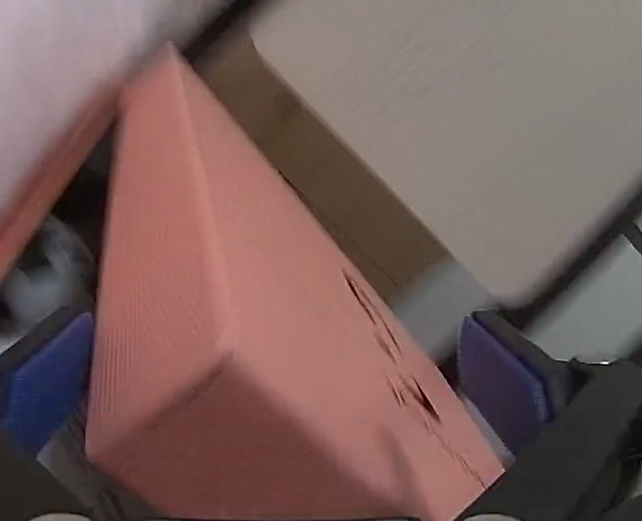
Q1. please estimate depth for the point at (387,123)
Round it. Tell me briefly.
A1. Its depth is about 48 centimeters.

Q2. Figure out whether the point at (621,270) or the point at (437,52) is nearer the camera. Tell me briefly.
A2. The point at (437,52) is nearer.

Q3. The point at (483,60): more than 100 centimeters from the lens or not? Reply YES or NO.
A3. NO

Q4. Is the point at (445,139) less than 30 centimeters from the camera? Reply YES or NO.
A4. NO

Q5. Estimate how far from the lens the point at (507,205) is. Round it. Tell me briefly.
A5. The depth is 52 centimeters.

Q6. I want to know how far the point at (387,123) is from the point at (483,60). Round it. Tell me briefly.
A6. Close to 8 centimeters.

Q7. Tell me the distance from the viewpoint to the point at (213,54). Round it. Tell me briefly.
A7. Looks like 44 centimeters.

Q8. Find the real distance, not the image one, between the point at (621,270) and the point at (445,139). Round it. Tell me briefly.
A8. ~88 centimeters

